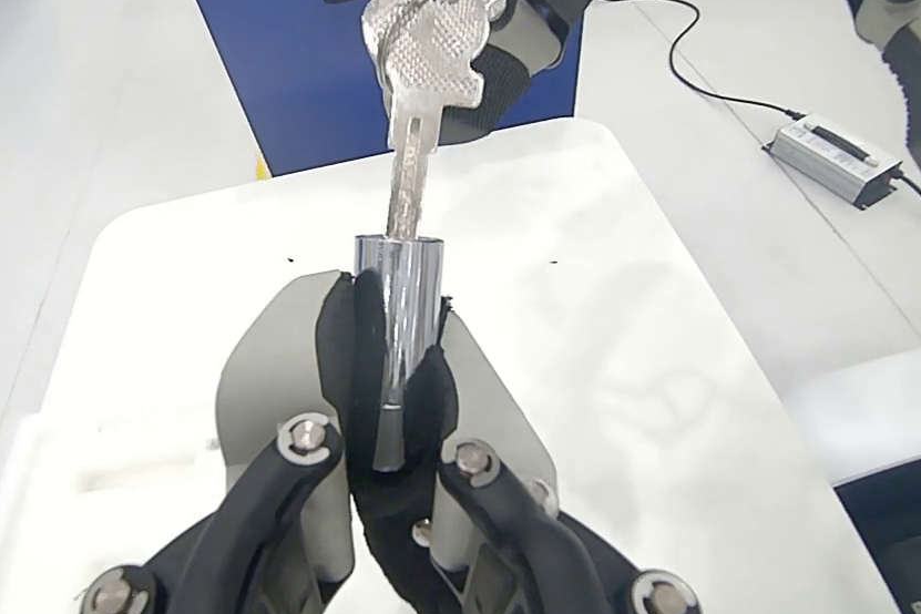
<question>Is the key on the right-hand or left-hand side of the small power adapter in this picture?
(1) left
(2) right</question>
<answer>1</answer>
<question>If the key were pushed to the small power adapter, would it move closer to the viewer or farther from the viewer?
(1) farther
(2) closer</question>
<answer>1</answer>
